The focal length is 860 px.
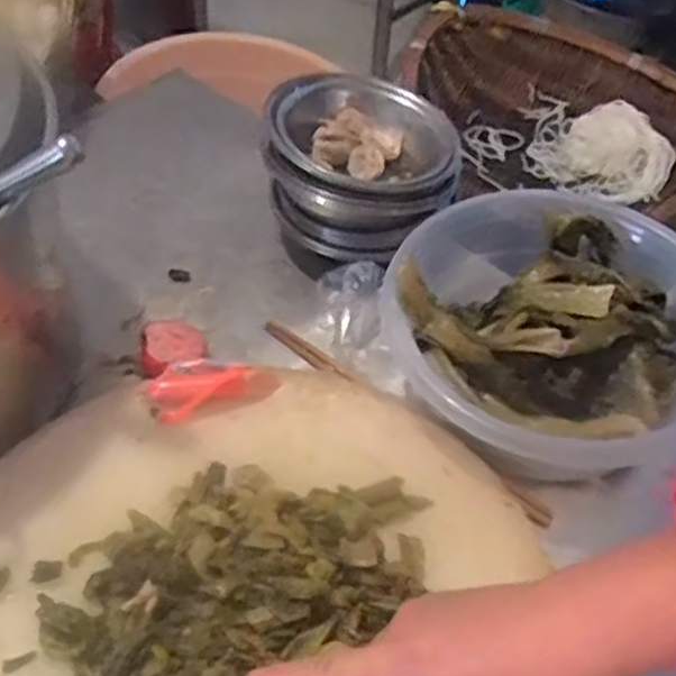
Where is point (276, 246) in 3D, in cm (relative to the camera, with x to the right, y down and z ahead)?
(-5.6, -8.4, 79.2)

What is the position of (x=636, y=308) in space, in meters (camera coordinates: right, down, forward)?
(0.238, -0.023, 0.690)

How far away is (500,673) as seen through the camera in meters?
0.356

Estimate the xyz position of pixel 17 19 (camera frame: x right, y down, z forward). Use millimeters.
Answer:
(-357, -354, 959)

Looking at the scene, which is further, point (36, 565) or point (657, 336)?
point (657, 336)

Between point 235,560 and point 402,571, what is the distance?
10.9cm

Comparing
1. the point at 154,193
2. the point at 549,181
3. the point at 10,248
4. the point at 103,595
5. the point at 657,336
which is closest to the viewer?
the point at 103,595

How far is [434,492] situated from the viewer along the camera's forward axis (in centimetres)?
59.4

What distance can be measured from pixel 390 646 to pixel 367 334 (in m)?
0.374

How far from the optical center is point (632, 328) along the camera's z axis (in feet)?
2.204

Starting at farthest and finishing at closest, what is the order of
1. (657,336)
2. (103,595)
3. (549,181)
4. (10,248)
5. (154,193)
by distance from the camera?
1. (549,181)
2. (154,193)
3. (657,336)
4. (10,248)
5. (103,595)

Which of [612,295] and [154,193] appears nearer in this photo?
[612,295]

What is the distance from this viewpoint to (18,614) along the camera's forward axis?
0.519 metres

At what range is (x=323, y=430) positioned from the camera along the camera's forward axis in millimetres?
625

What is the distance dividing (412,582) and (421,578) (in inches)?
0.41

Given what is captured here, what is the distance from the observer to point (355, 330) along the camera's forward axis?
28.42 inches

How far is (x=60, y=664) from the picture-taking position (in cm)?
50.2

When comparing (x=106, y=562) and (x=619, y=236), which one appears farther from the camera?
(x=619, y=236)

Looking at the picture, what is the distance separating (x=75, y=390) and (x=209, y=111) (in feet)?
1.388

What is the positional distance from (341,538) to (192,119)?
57.8 centimetres

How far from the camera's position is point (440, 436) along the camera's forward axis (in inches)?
24.70

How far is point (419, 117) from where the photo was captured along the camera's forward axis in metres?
0.789

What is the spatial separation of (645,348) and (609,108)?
19.24 inches
